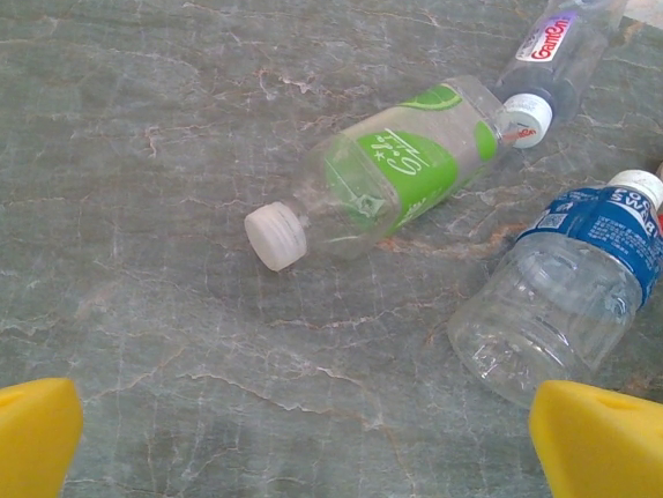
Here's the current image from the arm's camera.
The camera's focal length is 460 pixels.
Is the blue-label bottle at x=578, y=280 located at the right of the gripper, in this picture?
yes
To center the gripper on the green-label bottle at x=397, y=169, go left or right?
right
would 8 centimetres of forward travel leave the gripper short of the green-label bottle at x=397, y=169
yes
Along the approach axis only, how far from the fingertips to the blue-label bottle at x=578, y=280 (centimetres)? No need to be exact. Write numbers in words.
twelve centimetres
